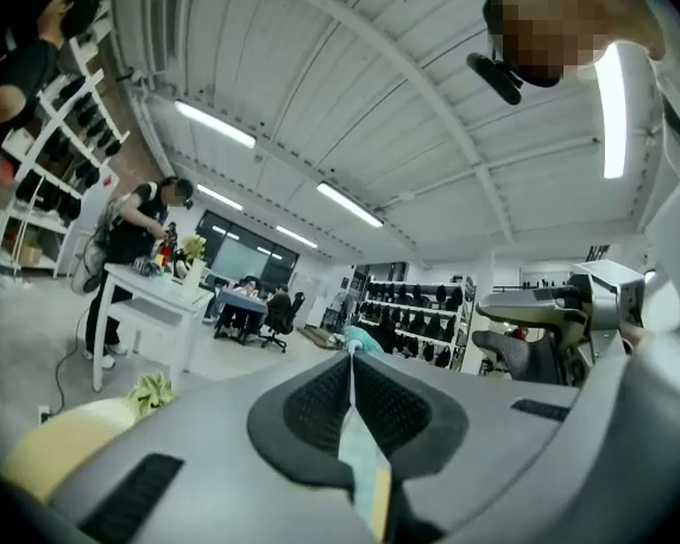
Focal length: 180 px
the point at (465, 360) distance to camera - 229 cm
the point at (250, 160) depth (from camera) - 274 cm
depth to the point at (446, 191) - 214 cm
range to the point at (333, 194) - 244 cm
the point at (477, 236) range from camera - 277 cm
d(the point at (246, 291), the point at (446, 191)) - 370 cm
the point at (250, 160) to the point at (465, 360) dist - 492 cm
